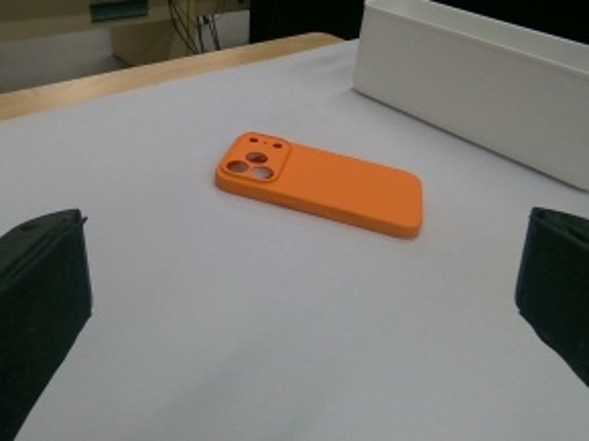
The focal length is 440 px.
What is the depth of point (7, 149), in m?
0.336
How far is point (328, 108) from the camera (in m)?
0.457
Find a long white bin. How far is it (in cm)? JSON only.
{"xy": [555, 100], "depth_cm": 36.0}
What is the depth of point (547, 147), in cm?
37.9
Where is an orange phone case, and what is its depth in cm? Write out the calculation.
Pixel: (346, 190)
Edges: (223, 157), (422, 209)
Size in the image = √((422 - 223)² + (209 - 157)²) = 206 px
Real size ≈ 15.0 cm
Depth = focal length × real size / size in the image = 440 × 15.0 / 206 = 32.0 cm
